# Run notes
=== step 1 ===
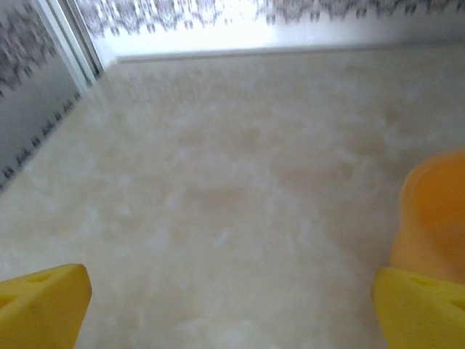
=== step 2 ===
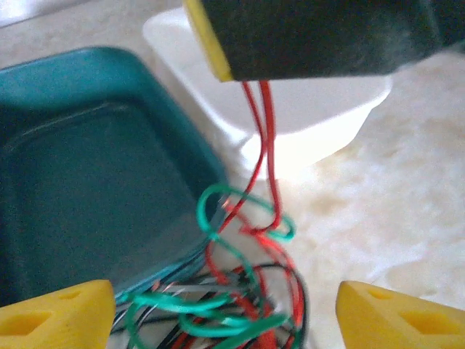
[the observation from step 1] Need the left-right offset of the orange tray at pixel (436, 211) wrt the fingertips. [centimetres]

Right by 14.0 centimeters.

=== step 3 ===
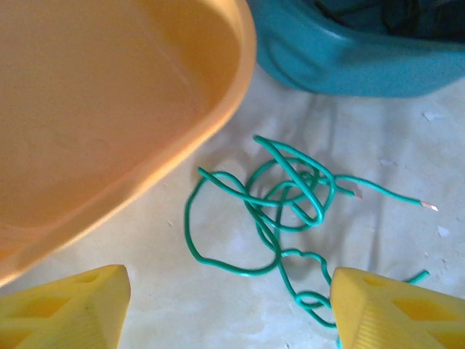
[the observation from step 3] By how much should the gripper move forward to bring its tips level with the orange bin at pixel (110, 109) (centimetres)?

About 8.6 centimeters.

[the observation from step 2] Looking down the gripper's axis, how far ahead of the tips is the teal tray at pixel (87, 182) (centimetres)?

About 13.9 centimeters.

